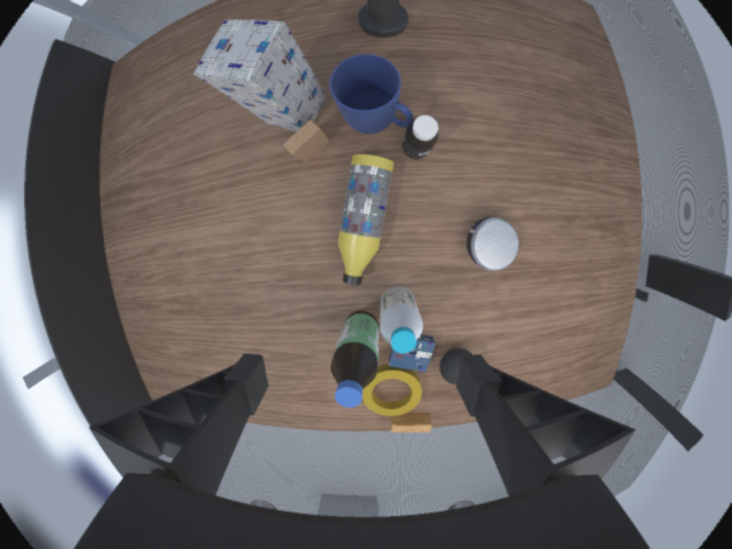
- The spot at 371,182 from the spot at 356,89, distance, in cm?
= 17
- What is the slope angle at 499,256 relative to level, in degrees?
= 0
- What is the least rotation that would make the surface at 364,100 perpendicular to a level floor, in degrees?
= 90
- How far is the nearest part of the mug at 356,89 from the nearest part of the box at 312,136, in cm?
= 4
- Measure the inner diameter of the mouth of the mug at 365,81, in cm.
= 8
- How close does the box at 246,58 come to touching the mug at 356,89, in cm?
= 3
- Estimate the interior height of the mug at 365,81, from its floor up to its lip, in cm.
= 10
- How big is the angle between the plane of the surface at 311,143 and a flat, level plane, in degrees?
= 89
